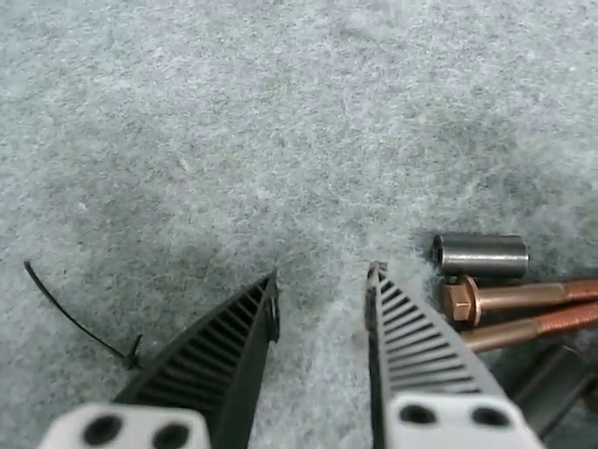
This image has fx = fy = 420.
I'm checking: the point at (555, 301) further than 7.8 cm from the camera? Yes.
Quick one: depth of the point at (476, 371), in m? 0.090 m.
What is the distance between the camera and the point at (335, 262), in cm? 17.8 cm.
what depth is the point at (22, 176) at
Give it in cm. 20.9 cm.
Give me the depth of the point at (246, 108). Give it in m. 0.219 m.
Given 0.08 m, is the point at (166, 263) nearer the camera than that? No.
